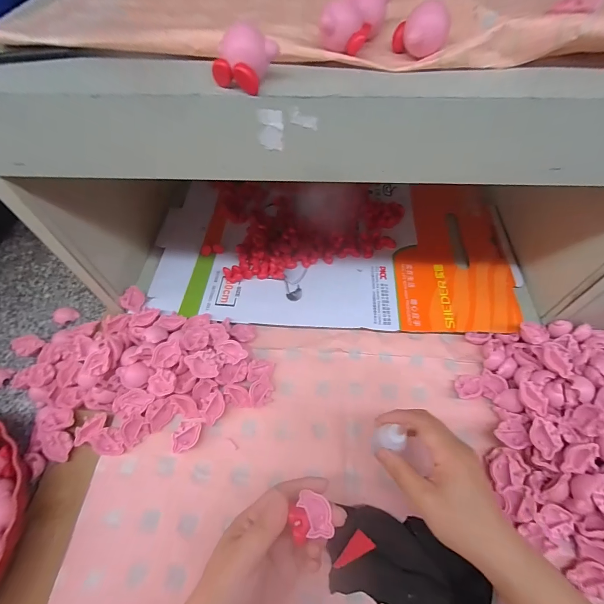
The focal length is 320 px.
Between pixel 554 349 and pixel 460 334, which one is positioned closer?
pixel 554 349

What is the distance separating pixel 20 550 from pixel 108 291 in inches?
10.60

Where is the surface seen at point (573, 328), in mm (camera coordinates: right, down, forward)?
(334, 33, 385)

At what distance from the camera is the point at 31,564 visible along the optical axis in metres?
0.296

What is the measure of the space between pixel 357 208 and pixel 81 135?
1.189 ft

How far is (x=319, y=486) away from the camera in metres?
0.252

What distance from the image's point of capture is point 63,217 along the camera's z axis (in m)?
0.325

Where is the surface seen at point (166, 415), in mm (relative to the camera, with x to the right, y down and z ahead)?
(-152, 128, 361)

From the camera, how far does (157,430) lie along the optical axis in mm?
356

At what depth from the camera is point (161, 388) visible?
357 millimetres

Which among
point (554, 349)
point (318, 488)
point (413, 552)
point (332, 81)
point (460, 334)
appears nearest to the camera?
point (332, 81)

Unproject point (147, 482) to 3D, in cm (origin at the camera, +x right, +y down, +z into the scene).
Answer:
(-15.9, 18.6, 32.8)

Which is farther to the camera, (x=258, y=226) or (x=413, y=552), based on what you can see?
(x=258, y=226)

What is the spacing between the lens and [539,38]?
199mm

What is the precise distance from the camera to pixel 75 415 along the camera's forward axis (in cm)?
36.0

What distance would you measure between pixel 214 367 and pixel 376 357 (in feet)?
0.637

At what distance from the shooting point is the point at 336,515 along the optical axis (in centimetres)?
24.4

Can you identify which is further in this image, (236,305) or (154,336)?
(236,305)

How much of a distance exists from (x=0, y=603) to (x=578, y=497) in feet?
1.733

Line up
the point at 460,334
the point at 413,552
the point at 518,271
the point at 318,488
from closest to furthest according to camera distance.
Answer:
the point at 318,488, the point at 413,552, the point at 460,334, the point at 518,271

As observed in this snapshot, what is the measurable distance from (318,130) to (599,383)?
1.174 feet

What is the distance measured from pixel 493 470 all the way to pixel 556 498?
0.173 feet

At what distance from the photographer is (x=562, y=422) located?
0.316 metres
